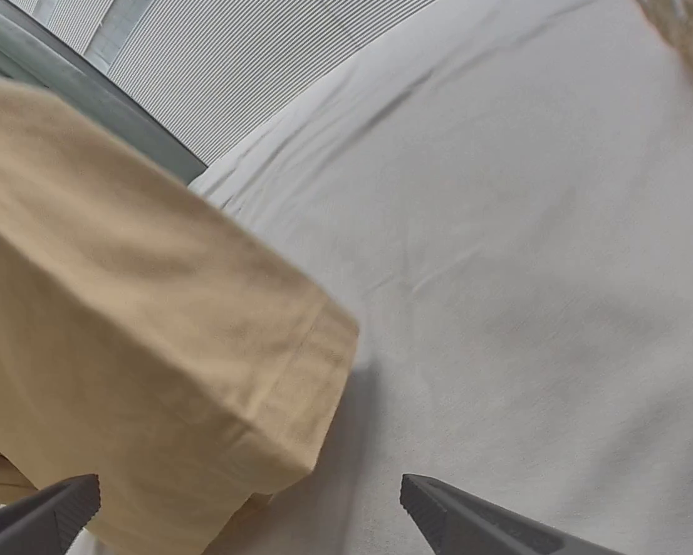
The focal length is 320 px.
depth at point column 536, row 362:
130 mm.
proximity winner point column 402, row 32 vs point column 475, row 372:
Point column 475, row 372.
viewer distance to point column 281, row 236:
351 mm.
